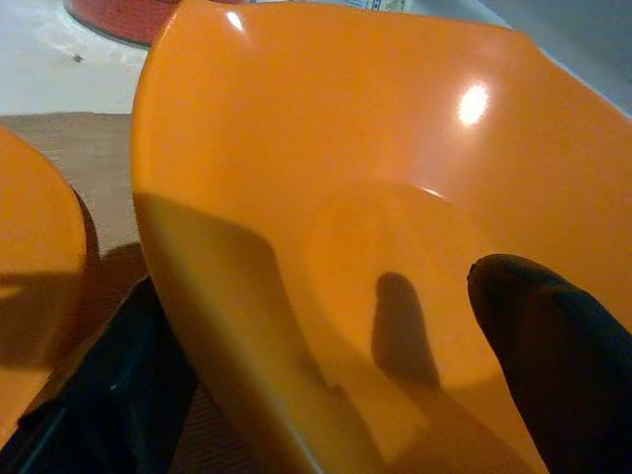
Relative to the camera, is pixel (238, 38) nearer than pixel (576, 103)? Yes.
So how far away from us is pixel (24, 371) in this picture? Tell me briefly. Its depth is about 8.8 cm.
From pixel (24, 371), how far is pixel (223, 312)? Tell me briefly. 5.9 cm
